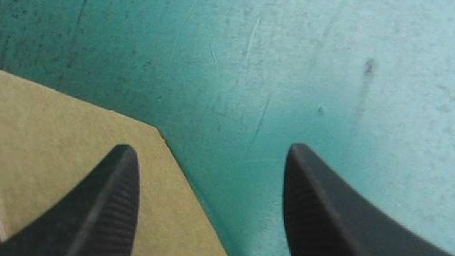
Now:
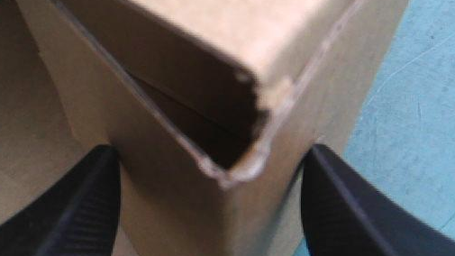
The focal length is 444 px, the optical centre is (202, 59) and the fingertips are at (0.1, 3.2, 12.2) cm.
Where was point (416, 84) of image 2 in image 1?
[204, 25]
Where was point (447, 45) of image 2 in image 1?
out of view
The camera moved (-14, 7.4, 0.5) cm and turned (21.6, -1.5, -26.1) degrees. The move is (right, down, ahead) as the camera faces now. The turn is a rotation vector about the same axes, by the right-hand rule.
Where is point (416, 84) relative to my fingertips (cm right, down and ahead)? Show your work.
Same point in image 1: (204, 25)
Lens distortion: small
With the camera's turn undone = (204, 25) rotated by (-21.6, 1.5, 26.1) degrees = (192, 198)
Parallax in x = 192 - 416 = -224 px
Pixels from centre = 192 - 202 = -10 px
Depth = (focal length * move right - pixels from centre * move ahead) / parallax = (444 * (-14) - (-10) * 0.5) / (-224) = (-6216 - (-5)) / (-224) = -6211 / (-224) = 27.7 cm
Right of the camera = (x - centre x) * depth / focal length = (416 - 202) * 27.7 / 444 = 13.4 cm
Down from the camera = (y - centre y) * depth / focal length = (84 - 59) * 27.7 / 444 = 1.6 cm
Offset = (right, down, depth) - fingertips = (13.4, 1.6, 27.7) - (0.1, 3.2, 12.2) = (13.3, -1.6, 15.5) cm
Would the fingertips close on that exact spot? no
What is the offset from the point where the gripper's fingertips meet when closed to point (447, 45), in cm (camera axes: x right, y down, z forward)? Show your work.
Same point in image 1: out of view, so can't triangulate
Depth ~ 29.1 cm
Right of the camera ~ 15.8 cm
Down from the camera ~ -0.9 cm
Offset = (right, down, depth) - fingertips = (15.8, -0.9, 29.1) - (0.1, 3.2, 12.2) = (15.7, -4.1, 16.9) cm
Would the fingertips close on that exact spot? no
